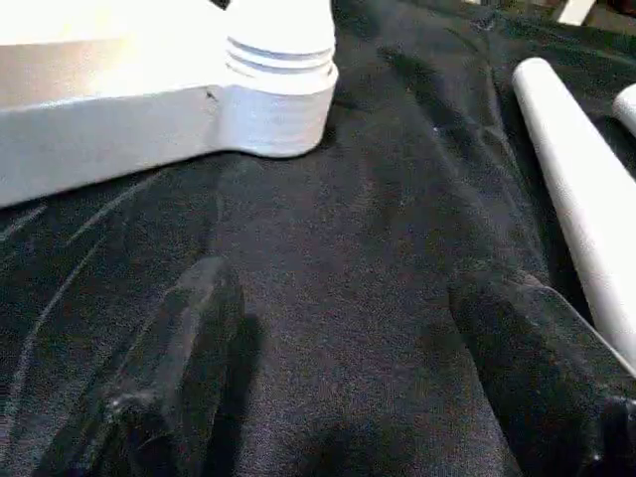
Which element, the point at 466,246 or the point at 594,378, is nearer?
the point at 594,378

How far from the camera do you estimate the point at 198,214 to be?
16.4 centimetres

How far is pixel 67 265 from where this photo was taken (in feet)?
0.452

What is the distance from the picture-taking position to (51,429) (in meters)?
0.104

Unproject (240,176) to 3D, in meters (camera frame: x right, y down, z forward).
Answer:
(-0.034, -0.031, 0.184)

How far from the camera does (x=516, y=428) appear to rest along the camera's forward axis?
0.076 m

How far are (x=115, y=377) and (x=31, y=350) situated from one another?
7.6cm

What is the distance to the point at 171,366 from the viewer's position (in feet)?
0.208

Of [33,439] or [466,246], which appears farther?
[466,246]

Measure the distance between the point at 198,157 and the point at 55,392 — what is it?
0.116 m

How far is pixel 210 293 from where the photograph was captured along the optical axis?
0.272 ft

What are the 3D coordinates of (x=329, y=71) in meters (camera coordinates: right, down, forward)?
(0.007, -0.077, 0.174)

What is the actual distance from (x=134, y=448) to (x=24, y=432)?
0.233 feet

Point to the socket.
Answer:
(273, 94)

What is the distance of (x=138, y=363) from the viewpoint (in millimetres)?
64

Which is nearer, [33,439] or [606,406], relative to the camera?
[606,406]

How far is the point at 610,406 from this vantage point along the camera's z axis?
0.190 ft
